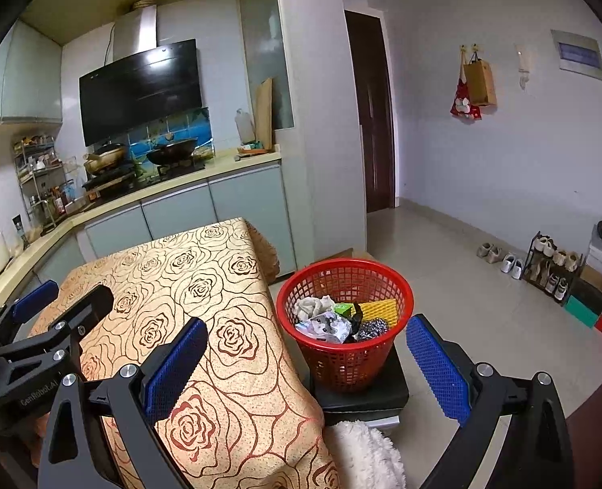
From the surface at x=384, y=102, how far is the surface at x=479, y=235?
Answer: About 1.47 metres, straight-line.
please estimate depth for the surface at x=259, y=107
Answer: The surface at x=259, y=107 sits about 1.24 metres away.
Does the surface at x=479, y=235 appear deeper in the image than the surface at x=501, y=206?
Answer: yes
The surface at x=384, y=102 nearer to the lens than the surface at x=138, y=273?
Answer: no
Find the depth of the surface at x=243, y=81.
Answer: Close to 1.44 metres.
